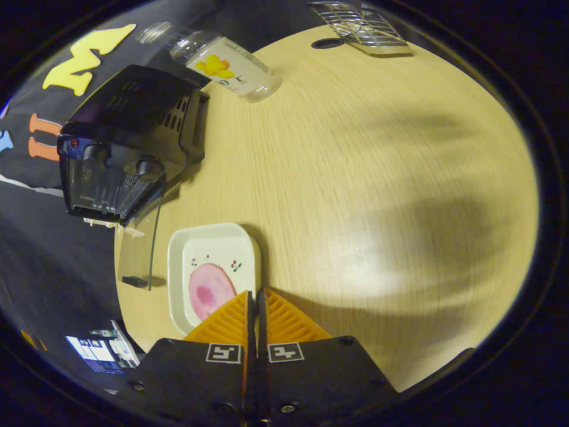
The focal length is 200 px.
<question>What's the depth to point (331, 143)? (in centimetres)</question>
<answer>approx. 13.9 cm</answer>
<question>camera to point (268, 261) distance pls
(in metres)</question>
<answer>approx. 0.148 m</answer>
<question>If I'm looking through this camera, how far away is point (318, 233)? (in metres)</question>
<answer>approx. 0.132 m</answer>
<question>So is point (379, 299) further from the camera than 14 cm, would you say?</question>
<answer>nope</answer>
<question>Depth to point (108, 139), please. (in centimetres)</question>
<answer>approx. 11.6 cm</answer>
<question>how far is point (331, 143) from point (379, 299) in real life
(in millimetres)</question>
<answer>approx. 132 mm</answer>
